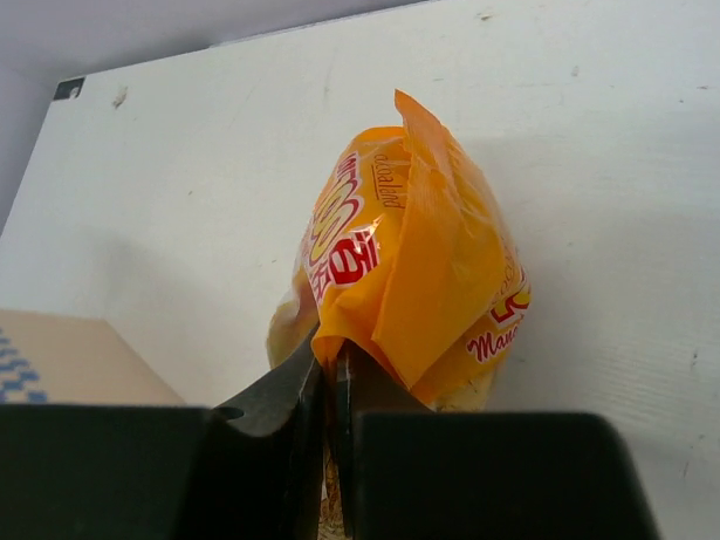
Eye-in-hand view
Input: Does the camera see pixel <239, 56> from a shorter distance than pixel <412, 301>? Answer in JSON.
Output: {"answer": false}
Input: How far does pixel <146, 251> lie from the point of view of this shot (millimeters)? Answer in JSON.
Output: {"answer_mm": 475}
Input: what depth is pixel <64, 80> at
In millimeters, please. Answer in JSON.
Output: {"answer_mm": 759}
Input: From where this photo was taken, how far away is pixel <69, 330> (millimeters)? Answer in JSON.
Output: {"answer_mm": 420}
